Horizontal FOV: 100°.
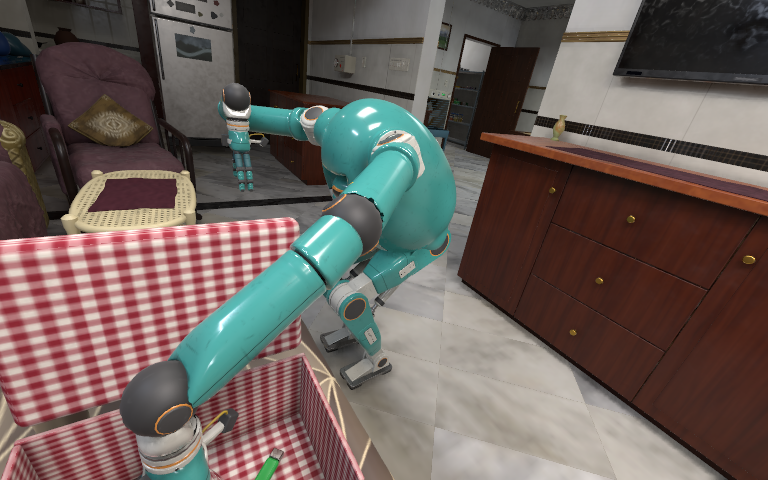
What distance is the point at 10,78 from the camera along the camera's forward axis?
7.427 feet

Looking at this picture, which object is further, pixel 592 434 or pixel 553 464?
pixel 592 434

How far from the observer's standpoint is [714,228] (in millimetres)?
1013

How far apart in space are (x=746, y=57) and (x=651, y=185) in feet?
2.057

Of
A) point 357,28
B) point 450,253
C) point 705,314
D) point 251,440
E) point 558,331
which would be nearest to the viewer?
point 251,440

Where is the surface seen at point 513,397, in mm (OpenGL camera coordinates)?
(516, -628, -1287)

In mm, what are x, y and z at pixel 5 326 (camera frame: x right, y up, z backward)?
(-417, -95, -356)

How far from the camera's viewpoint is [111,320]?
16.04 inches

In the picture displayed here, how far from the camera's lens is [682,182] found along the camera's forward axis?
3.346 feet

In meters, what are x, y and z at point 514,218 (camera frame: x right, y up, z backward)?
(0.644, 0.106, -1.594)

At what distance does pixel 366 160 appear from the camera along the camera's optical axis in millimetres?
802

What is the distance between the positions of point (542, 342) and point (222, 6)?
13.276ft

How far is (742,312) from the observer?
0.983 m

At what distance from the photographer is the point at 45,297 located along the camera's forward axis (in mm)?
366

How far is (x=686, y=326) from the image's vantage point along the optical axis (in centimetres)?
110.0

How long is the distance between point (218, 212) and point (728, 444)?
287.9 centimetres

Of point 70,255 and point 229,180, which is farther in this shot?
point 229,180

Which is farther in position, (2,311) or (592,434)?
(592,434)

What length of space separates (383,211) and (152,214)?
1.234m

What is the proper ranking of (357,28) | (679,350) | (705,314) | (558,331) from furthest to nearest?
1. (357,28)
2. (558,331)
3. (679,350)
4. (705,314)

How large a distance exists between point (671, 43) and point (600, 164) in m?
0.659

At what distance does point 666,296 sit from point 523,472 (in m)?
0.779

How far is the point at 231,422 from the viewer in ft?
1.453
